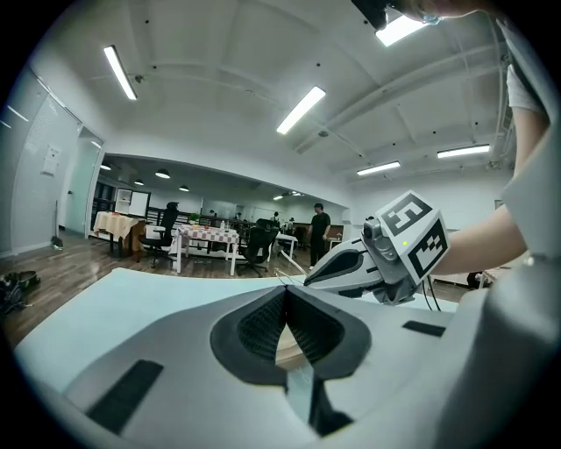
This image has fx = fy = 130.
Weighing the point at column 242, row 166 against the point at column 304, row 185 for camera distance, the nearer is the point at column 242, row 166.
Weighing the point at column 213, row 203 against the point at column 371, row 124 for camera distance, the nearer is the point at column 371, row 124.
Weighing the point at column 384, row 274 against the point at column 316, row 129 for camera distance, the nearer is the point at column 384, row 274.
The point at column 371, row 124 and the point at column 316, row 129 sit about 1.28 m from each other.
